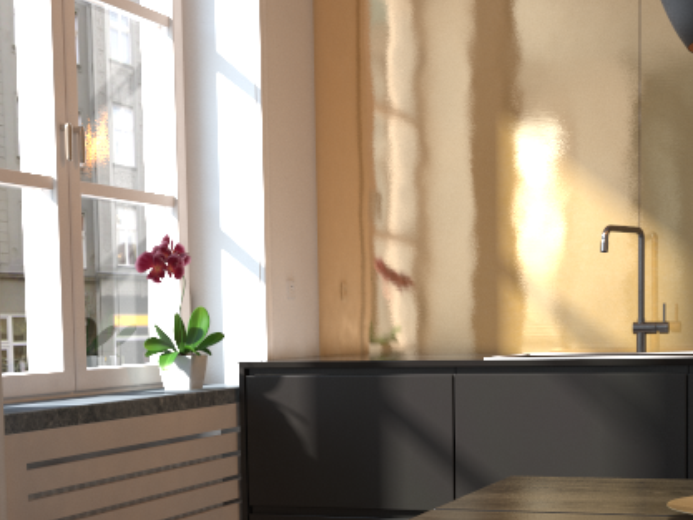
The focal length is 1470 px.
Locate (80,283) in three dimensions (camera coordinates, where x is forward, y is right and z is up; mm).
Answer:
(3934, -708, -63)

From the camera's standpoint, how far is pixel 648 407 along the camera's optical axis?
3841mm

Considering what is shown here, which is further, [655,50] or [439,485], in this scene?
[655,50]

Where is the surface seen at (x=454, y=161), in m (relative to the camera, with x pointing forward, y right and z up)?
(4.78, 0.34, 0.31)

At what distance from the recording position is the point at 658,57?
4.57m

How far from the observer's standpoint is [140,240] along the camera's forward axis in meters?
53.1

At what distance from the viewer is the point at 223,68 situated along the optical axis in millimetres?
4552

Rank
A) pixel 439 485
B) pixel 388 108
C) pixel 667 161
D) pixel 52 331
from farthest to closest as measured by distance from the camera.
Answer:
pixel 52 331 > pixel 388 108 > pixel 667 161 > pixel 439 485

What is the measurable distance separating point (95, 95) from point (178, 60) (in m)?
48.6

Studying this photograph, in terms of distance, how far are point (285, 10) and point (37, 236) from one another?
2177 centimetres

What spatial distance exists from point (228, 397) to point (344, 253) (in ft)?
2.85

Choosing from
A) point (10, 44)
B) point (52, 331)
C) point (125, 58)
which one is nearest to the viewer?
point (52, 331)

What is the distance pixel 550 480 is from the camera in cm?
286

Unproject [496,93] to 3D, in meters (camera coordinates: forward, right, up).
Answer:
(4.74, 0.47, 0.51)

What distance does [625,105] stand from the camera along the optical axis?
4602 millimetres

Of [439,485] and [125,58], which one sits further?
[125,58]

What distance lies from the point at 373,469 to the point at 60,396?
896 millimetres

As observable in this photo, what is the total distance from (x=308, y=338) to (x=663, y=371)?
1366 mm

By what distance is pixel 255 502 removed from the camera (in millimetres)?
4223

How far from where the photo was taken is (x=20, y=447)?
3.19 metres

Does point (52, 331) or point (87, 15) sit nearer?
point (52, 331)

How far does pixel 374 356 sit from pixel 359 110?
2.74ft

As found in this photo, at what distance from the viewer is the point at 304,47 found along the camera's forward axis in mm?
4889
